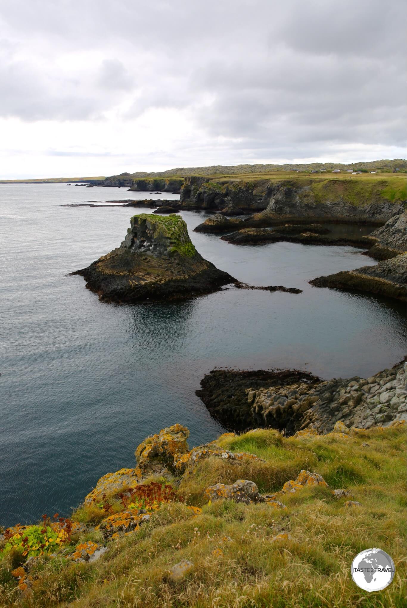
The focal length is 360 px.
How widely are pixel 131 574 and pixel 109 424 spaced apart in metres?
17.6

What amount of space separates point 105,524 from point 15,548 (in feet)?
6.85

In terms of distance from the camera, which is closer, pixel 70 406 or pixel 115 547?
pixel 115 547

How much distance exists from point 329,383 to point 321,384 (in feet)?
1.62

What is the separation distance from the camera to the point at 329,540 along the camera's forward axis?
643 centimetres

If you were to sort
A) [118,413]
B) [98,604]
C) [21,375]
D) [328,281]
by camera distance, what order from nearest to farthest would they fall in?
[98,604] < [118,413] < [21,375] < [328,281]

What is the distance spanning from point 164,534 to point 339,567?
11.9ft

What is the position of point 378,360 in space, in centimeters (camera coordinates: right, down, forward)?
(1536, 495, 3127)

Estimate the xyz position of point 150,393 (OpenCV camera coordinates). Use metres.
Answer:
(-3.95, 6.65, 26.52)

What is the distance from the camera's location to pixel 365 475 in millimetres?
11695

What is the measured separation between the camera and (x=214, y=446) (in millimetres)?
13844

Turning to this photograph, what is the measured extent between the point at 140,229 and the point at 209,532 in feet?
169

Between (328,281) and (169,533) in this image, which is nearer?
(169,533)

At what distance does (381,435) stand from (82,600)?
46.3 feet

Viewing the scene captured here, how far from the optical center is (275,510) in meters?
8.36

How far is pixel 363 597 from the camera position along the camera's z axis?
454 centimetres

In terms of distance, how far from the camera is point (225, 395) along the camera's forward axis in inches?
1013

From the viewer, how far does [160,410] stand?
24.5 m

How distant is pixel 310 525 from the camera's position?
716cm

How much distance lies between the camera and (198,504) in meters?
9.97

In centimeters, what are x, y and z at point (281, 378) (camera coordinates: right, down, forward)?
(616, 588, 2811)

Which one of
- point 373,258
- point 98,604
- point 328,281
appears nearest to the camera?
point 98,604

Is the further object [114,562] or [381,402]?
[381,402]
